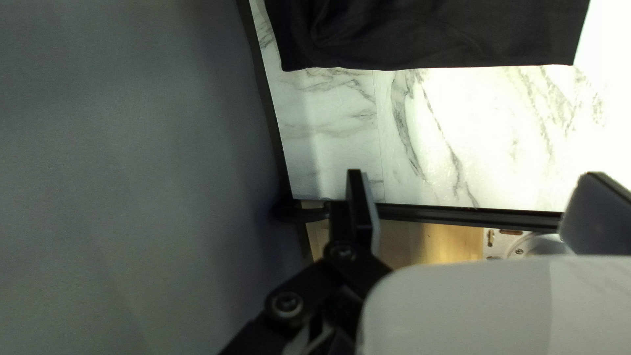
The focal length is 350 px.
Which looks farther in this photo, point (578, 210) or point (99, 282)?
point (99, 282)

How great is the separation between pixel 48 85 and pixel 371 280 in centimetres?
32.0

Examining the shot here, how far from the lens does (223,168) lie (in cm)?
47.3

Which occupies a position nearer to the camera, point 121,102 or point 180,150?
point 121,102

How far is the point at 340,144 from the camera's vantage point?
0.520m

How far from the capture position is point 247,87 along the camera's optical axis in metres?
0.507

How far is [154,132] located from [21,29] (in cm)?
13.5

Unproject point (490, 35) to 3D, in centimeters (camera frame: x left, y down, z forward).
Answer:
(-18.8, -16.3, 38.5)

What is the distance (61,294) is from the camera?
11.95 inches

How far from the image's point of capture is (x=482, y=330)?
0.208 ft

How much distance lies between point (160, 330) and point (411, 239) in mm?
372

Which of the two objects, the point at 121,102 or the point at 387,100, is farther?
the point at 387,100

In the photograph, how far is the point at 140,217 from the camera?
0.368 m

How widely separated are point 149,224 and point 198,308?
13.9 cm

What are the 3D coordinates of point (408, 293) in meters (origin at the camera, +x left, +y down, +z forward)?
(-0.018, 0.022, 0.072)

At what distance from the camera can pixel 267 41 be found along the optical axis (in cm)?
48.5

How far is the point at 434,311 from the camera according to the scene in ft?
0.221
